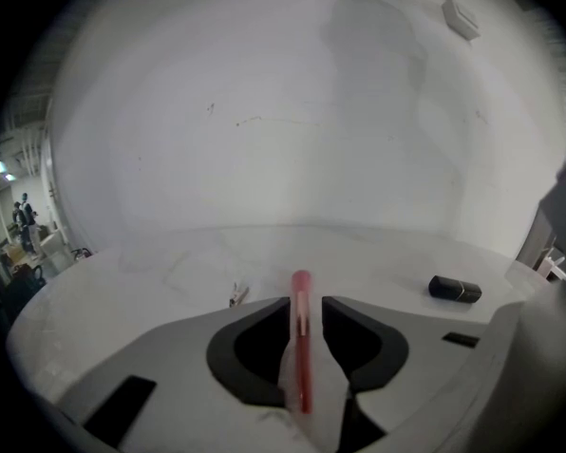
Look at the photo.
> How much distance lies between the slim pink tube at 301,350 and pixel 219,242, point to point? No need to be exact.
7 inches.
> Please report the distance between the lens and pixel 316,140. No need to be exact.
8 inches.
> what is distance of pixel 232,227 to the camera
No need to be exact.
10 inches.
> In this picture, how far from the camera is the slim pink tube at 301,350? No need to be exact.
3 inches.
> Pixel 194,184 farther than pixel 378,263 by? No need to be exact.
4 inches.
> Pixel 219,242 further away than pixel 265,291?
Yes.
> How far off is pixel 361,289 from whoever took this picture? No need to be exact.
5 inches.
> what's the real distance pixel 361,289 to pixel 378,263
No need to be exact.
2 inches.
